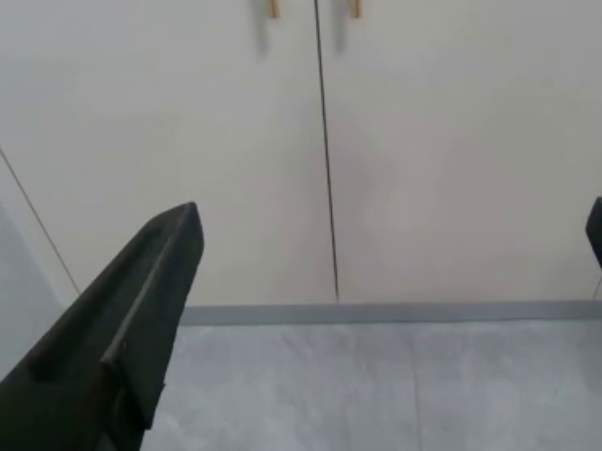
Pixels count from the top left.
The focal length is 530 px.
### I'd like to know the distance between point (84,185) and point (535,71). Answer in cm.
58.7 cm

### I'd like to know the distance between point (482,313) and point (52,71). Answer in cm.
77.5 cm

### I'd like to know the distance between point (588,349) and point (601,442). Answer in cm.
17.4 cm

### camera distance: point (84,185) less than point (440,385)?
yes

### Identify the one closer to the camera: point (482,313) or point (52,71).
point (52,71)

